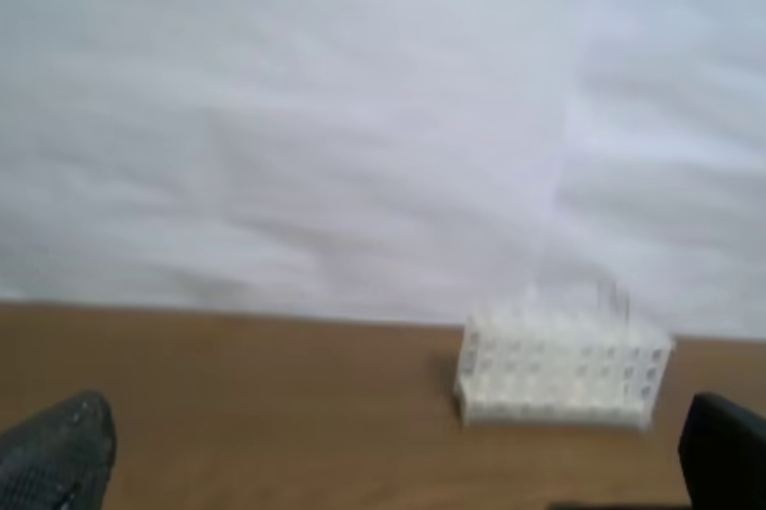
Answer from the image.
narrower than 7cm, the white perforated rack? No
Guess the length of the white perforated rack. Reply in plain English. Physically, the white perforated rack is about 18.6cm in length.
